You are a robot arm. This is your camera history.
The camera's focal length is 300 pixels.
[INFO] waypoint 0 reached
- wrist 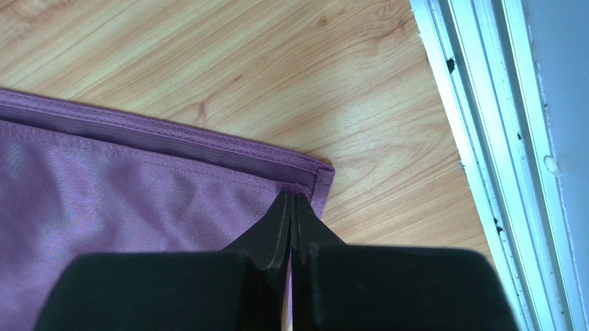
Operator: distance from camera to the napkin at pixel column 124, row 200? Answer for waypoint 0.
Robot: 0.158m
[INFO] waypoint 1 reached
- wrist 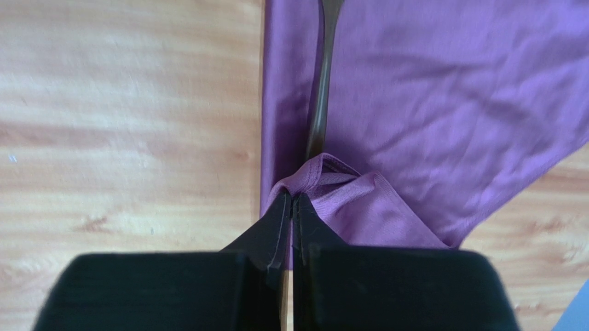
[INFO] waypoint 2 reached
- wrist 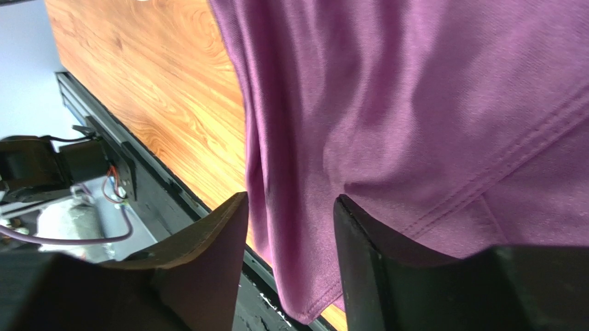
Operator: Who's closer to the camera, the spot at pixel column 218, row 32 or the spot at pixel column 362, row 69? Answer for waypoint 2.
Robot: the spot at pixel column 362, row 69
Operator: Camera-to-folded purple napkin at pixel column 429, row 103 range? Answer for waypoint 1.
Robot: 0.210m
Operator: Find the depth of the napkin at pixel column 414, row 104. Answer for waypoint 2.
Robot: 0.119m
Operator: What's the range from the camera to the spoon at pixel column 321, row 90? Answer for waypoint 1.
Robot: 0.191m
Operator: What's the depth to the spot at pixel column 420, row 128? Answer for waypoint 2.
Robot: 0.120m
